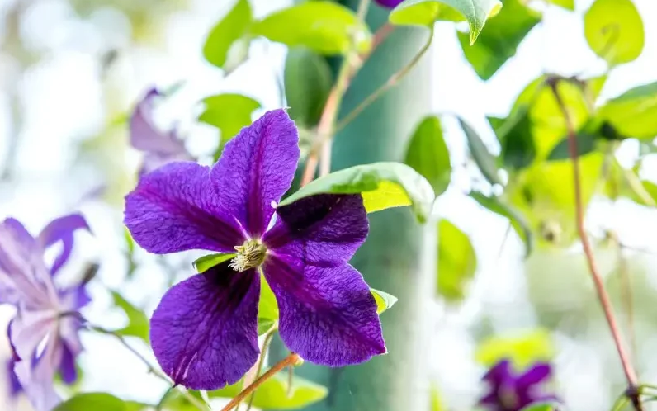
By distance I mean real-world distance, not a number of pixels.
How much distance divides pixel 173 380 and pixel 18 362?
0.36 ft

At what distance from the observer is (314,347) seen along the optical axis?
229 mm

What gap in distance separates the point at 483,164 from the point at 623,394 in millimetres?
130

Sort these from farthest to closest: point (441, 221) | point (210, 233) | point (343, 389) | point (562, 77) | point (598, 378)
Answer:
point (598, 378) → point (441, 221) → point (562, 77) → point (343, 389) → point (210, 233)

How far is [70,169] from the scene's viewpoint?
15.5 feet

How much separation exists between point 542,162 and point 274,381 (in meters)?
0.26

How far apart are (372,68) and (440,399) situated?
0.30m

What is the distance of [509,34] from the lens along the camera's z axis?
39cm

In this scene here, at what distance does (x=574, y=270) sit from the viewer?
7.40ft

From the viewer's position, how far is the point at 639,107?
16.3 inches

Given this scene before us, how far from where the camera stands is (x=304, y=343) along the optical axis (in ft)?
0.76

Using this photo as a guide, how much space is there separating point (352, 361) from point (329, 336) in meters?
0.01

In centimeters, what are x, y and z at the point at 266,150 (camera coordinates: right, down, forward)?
(-2, -2, 23)

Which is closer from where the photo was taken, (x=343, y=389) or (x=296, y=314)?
(x=296, y=314)

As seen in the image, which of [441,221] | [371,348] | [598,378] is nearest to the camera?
[371,348]

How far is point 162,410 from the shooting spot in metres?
0.39

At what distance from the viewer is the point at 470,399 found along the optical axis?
751 mm

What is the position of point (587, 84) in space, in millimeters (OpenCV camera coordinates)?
(156, -73, 443)

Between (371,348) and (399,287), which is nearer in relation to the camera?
(371,348)

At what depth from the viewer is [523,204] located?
19.7 inches

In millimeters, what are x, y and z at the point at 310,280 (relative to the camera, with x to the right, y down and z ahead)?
(-6, 25, 237)

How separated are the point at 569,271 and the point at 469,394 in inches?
71.0

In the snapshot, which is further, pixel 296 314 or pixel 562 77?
pixel 562 77
